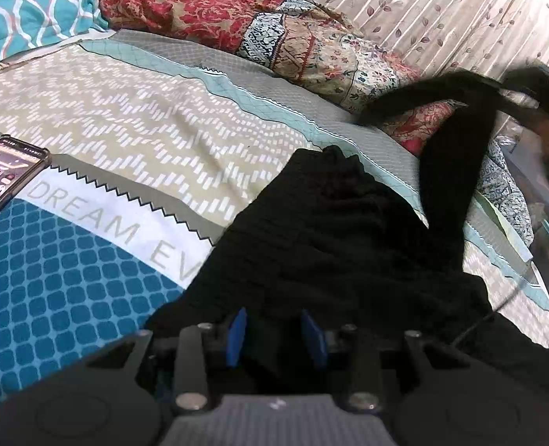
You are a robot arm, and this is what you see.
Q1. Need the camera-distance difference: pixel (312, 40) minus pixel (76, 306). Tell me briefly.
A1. About 18.4 inches further away.

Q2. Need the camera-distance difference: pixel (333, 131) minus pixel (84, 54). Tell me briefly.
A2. About 6.5 inches further away.

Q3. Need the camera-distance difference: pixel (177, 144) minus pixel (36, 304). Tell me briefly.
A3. About 5.9 inches further away.

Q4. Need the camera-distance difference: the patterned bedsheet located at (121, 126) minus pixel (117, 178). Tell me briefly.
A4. About 1.8 inches further away.

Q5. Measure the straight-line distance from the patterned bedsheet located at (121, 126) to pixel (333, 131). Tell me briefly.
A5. That's roughly 14.9 inches.

